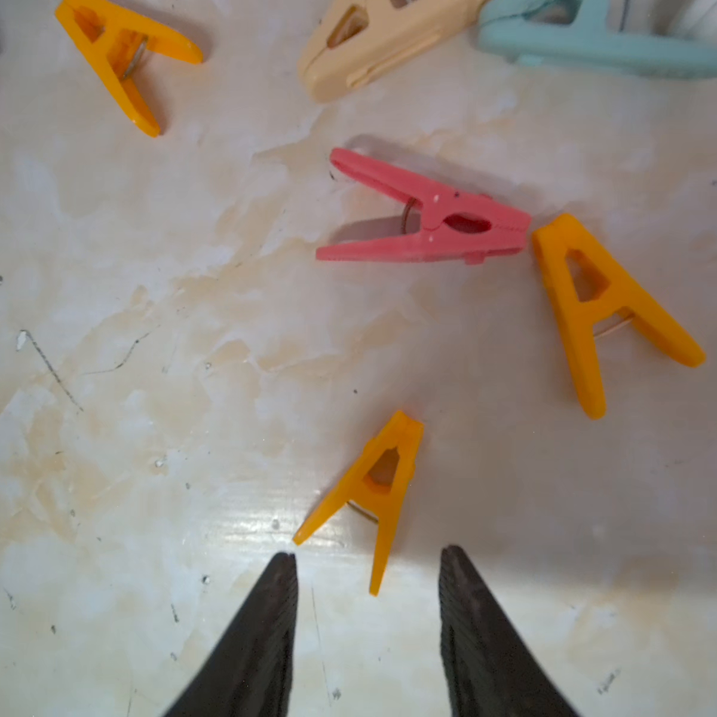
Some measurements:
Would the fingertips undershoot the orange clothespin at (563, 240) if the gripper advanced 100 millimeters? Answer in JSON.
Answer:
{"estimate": false}
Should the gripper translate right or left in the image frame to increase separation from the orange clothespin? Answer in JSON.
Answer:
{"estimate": "left"}
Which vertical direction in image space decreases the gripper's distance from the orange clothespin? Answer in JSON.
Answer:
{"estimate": "up"}
